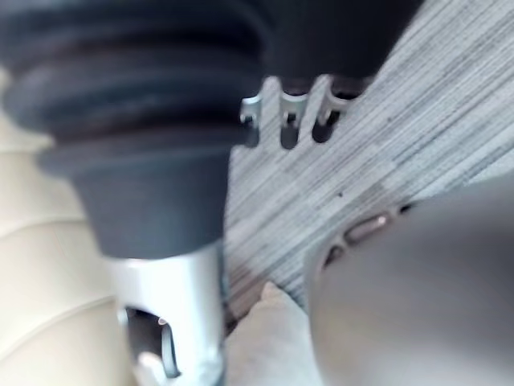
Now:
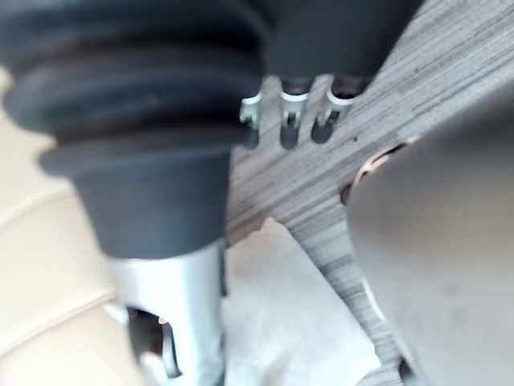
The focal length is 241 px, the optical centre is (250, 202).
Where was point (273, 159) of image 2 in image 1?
[263, 221]
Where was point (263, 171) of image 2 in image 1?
[254, 234]
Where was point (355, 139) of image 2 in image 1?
[340, 194]
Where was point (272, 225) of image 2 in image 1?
[272, 292]
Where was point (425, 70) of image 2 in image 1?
[398, 118]
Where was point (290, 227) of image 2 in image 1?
[290, 292]
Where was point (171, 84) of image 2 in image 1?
on the gripper
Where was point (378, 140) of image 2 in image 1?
[363, 194]
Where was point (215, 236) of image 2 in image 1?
on the gripper
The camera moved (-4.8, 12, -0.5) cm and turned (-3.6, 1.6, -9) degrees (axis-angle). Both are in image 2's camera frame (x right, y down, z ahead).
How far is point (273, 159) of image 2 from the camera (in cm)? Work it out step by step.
Match in image 1: (263, 221)
Lens distortion: small
Without the rotation = (263, 221) rotated by (3.6, -1.6, 9) degrees = (254, 207)
Parallax in y = 207 - 159 = 48 px
Pixels from centre = 207 - 202 = 5 px
Depth = (focal length * move down - pixels from centre * move ahead) / parallax = (241 * 12 - 5 * (-0.5)) / 48 = (2892 - (-2.5)) / 48 = 2894.5 / 48 = 60.3 cm
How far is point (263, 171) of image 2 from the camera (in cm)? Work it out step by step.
Match in image 1: (254, 234)
Lens distortion: small
Without the rotation = (254, 234) rotated by (3.6, -1.6, 9) degrees = (243, 218)
Parallax in y = 218 - 171 = 47 px
Pixels from centre = 218 - 202 = 16 px
Depth = (focal length * move down - pixels from centre * move ahead) / parallax = (241 * 12 - 16 * (-0.5)) / 47 = (2892 - (-8)) / 47 = 2900 / 47 = 61.7 cm
